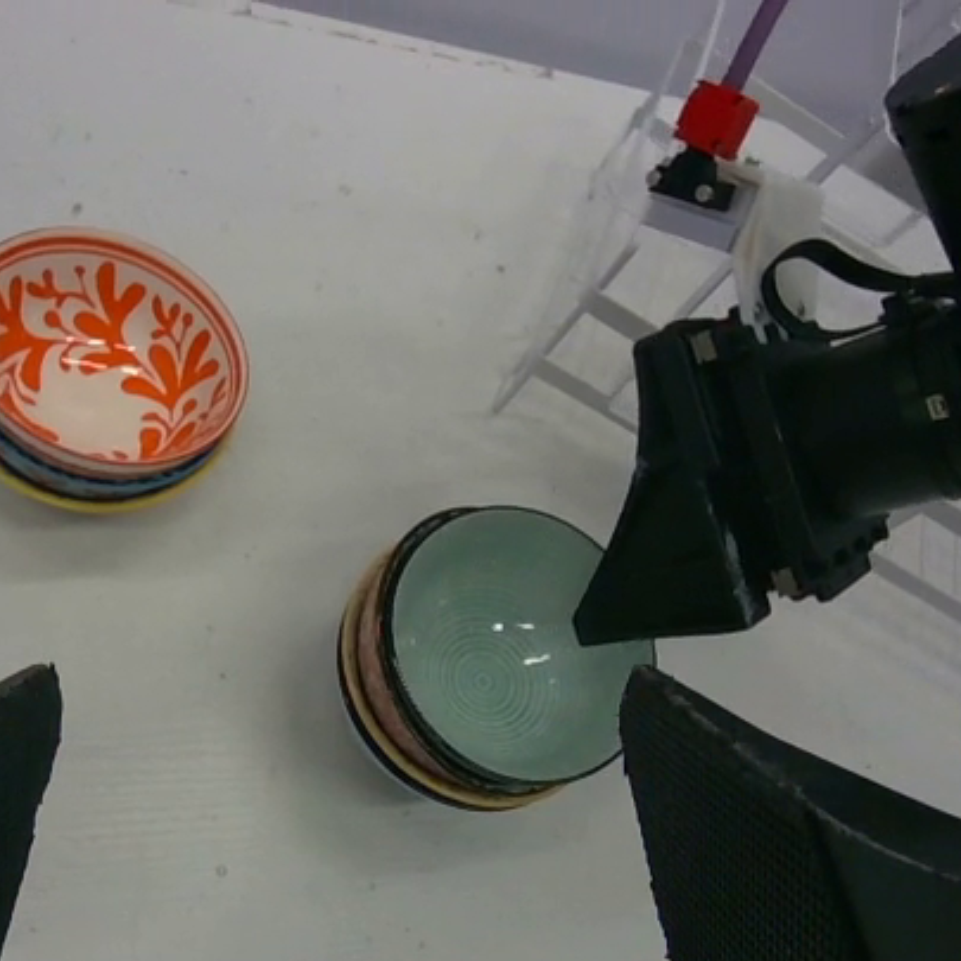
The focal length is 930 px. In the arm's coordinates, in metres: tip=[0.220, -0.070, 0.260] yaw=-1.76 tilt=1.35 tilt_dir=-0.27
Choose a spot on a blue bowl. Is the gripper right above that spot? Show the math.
Blue bowl: at (24, 463)
Going straight down, the gripper lands at: (139, 931)
Gap right in the image ≈ -0.070 m
Gap up in the image ≈ 0.157 m
Image right, in the arm's axes = (cos(yaw), sin(yaw)) = (cos(-1.76), sin(-1.76)) = (-0.188, -0.982)
Image up, in the arm's axes = (-sin(yaw), cos(yaw)) = (0.982, -0.188)
Move = gap right × image right + gap up × image up = -0.070 × (-0.188, -0.982) + 0.157 × (0.982, -0.188) = (0.167, 0.039) m
Goal = tip + move = (0.220, -0.070) + (0.167, 0.039) = (0.387, -0.031) m
Distance to move = √(0.167² + 0.039²) = 0.171 m
Lined up (within 0.02 m)? 0.171 ≥ 0.02, so no
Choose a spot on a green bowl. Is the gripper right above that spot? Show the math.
Green bowl: at (494, 677)
Going straight down, the gripper lands at: (139, 931)
Gap right in the image ≈ 0.126 m
Gap up in the image ≈ 0.096 m
Image right, in the arm's axes = (cos(yaw), sin(yaw)) = (cos(-1.76), sin(-1.76)) = (-0.188, -0.982)
Image up, in the arm's axes = (-sin(yaw), cos(yaw)) = (0.982, -0.188)
Move = gap right × image right + gap up × image up = 0.126 × (-0.188, -0.982) + 0.096 × (0.982, -0.188) = (0.071, -0.142) m
Goal = tip + move = (0.220, -0.070) + (0.071, -0.142) = (0.291, -0.212) m
Distance to move = √(0.071² + (-0.142)²) = 0.159 m
Lined up (within 0.02 m)? 0.159 ≥ 0.02, so no
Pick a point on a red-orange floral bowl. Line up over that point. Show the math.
Red-orange floral bowl: at (105, 357)
Going straight down, the gripper lands at: (139, 931)
Gap right in the image ≈ -0.048 m
Gap up in the image ≈ 0.235 m
Image right, in the arm's axes = (cos(yaw), sin(yaw)) = (cos(-1.76), sin(-1.76)) = (-0.188, -0.982)
Image up, in the arm's axes = (-sin(yaw), cos(yaw)) = (0.982, -0.188)
Move = gap right × image right + gap up × image up = -0.048 × (-0.188, -0.982) + 0.235 × (0.982, -0.188) = (0.240, 0.003) m
Goal = tip + move = (0.220, -0.070) + (0.240, 0.003) = (0.460, -0.067) m
Distance to move = √(0.240² + 0.003²) = 0.240 m
Lined up before moving (within 0.02 m)? 0.240 ≥ 0.02, so no
